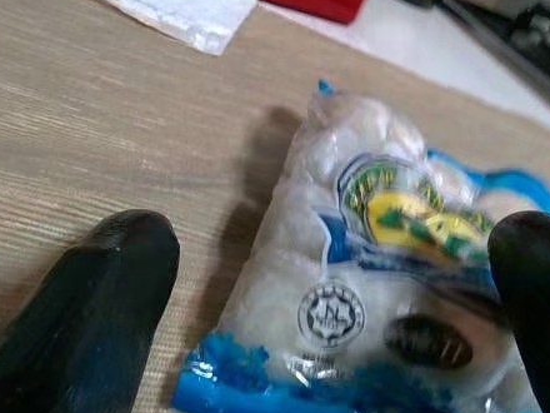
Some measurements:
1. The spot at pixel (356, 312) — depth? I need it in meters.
0.100 m
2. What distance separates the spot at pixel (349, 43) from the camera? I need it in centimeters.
30.4 cm
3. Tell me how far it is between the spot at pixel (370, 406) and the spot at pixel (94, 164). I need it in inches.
3.5 in
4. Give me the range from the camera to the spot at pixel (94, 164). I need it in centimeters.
13.2 cm
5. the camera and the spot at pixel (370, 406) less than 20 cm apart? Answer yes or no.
yes
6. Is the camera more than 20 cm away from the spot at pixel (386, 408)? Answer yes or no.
no
